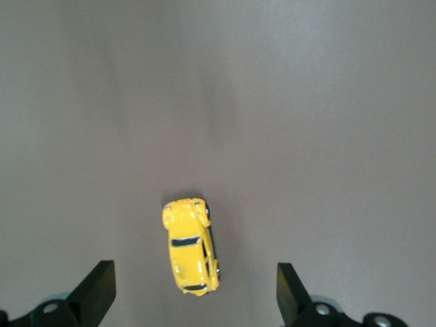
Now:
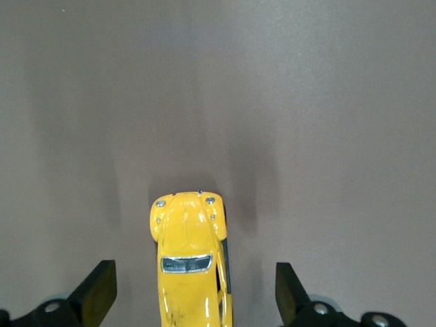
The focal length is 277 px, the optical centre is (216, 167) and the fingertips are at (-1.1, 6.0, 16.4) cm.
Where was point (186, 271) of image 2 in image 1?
[185, 245]
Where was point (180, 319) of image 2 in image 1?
[184, 272]
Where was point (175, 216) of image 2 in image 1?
[177, 214]
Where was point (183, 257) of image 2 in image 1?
[183, 238]
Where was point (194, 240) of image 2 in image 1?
[188, 228]
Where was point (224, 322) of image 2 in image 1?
[211, 275]
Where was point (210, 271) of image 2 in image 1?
[199, 245]
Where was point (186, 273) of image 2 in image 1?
[185, 247]
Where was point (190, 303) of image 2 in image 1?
[189, 263]
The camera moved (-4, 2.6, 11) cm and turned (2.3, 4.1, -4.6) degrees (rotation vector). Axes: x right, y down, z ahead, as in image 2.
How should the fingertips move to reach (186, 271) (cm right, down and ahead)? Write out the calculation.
Match in image 1: (185, 245)
Lens distortion: small
Without the rotation = (185, 245) rotated by (-2.3, -4.1, 4.6) degrees = (157, 254)
Parallax in x = 157 - 186 = -29 px
Pixels from centre = 157 - 216 = -59 px
Depth = (focal length * move right - pixels from centre * move ahead) / parallax = (277 * (-4) - (-59) * 11) / (-29) = (-1108 - (-649)) / (-29) = -459 / (-29) = 15.8 cm
Right of the camera = (x - centre x) * depth / focal length = (186 - 216) * 15.8 / 277 = -1.7 cm
Down from the camera = (y - centre y) * depth / focal length = (271 - 167) * 15.8 / 277 = 5.9 cm
From the fingertips = (right, down, depth) - fingertips = (-1.7, 5.9, 15.8) - (-1.1, 6.0, 16.4) = (-0.6, -0.1, -0.6) cm
Between the fingers? yes
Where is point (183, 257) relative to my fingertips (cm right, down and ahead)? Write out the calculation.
Match in image 1: (183, 238)
Lens distortion: small
Without the rotation = (183, 238) rotated by (-2.3, -4.1, 4.6) degrees = (156, 247)
Parallax in x = 156 - 183 = -27 px
Pixels from centre = 156 - 216 = -60 px
Depth = (focal length * move right - pixels from centre * move ahead) / parallax = (277 * (-4) - (-60) * 11) / (-27) = (-1108 - (-660)) / (-27) = -448 / (-27) = 16.6 cm
Right of the camera = (x - centre x) * depth / focal length = (183 - 216) * 16.6 / 277 = -2.0 cm
Down from the camera = (y - centre y) * depth / focal length = (257 - 167) * 16.6 / 277 = 5.4 cm
From the fingertips = (right, down, depth) - fingertips = (-2.0, 5.4, 16.6) - (-1.1, 6.0, 16.4) = (-0.9, -0.6, 0.2) cm
Between the fingers? yes
